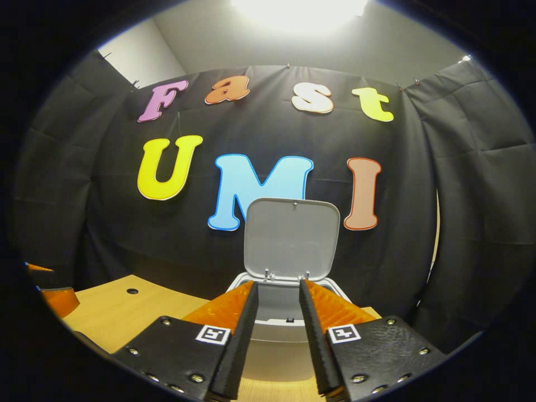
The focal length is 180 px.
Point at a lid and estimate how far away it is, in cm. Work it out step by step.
Location: (290, 225)
Edge pixels: (245, 236), (336, 242)
Size in the image = sqrt((336 - 245)^2 + (242 - 236)^2) = 91 px
True size ≈ 19.4 cm
Depth = focal length * true size / size in the image = 180 * 19.4 / 91 = 38.4 cm
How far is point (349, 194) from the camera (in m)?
0.599
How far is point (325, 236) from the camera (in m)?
0.359
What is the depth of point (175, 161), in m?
0.581
